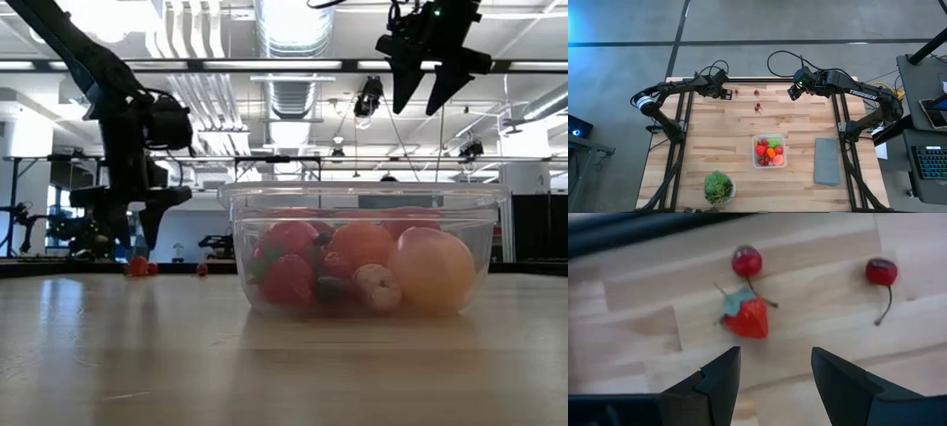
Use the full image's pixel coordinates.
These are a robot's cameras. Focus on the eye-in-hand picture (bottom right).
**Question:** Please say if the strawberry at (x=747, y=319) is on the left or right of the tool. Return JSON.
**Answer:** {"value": "left"}

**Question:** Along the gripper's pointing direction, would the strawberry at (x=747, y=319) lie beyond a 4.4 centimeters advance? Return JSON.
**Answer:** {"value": false}

